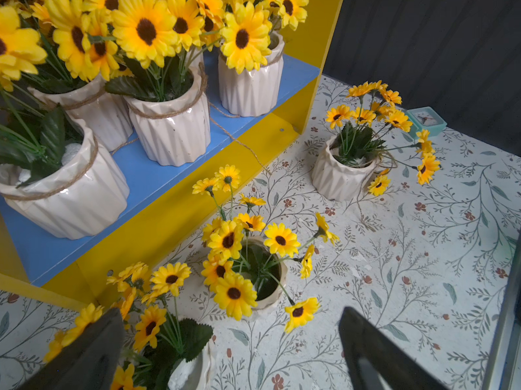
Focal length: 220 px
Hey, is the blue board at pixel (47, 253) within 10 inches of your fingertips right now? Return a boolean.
true

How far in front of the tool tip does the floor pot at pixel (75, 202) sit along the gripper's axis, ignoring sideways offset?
~10.3 centimeters

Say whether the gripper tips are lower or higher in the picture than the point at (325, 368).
higher

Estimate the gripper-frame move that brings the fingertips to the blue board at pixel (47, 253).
left: 18.1 centimeters / down: 6.1 centimeters / forward: 10.8 centimeters

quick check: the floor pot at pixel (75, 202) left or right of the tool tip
left

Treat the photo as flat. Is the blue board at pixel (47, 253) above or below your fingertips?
above

